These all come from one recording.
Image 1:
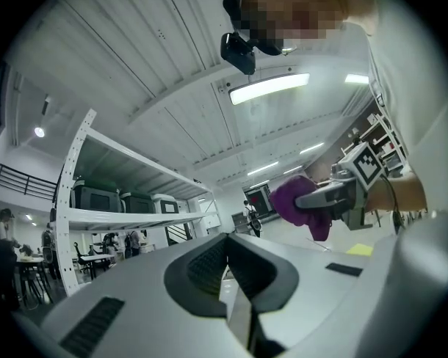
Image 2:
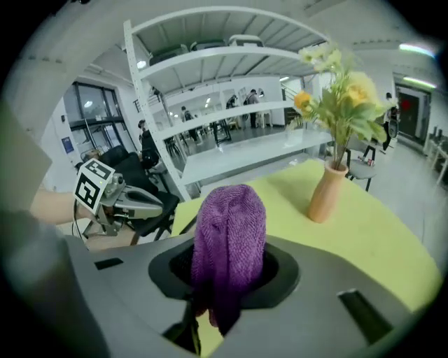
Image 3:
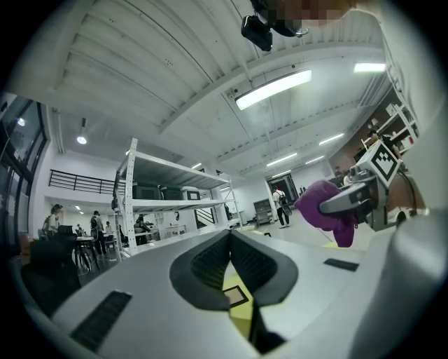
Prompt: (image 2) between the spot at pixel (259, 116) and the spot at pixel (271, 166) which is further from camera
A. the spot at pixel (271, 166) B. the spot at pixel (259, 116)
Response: B. the spot at pixel (259, 116)

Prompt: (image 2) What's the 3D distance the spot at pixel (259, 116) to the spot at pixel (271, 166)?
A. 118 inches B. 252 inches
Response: A. 118 inches

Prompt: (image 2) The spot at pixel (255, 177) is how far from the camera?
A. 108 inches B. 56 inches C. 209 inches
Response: B. 56 inches

